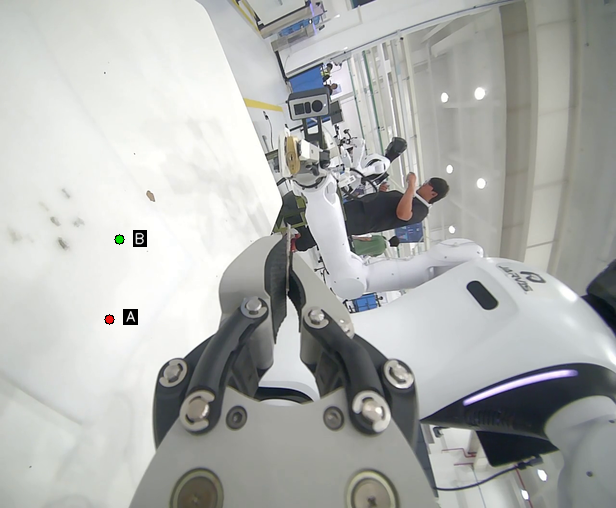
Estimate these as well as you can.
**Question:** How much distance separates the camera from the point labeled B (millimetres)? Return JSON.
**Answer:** {"answer_mm": 227}

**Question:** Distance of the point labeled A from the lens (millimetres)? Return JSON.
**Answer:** {"answer_mm": 200}

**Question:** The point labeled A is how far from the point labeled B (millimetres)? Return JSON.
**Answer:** {"answer_mm": 79}

